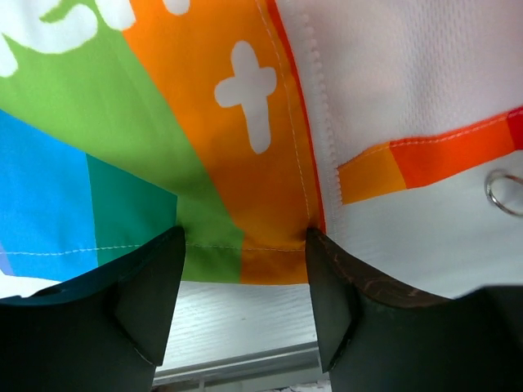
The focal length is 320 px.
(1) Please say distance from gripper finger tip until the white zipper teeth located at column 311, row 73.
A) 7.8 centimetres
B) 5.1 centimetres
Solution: A
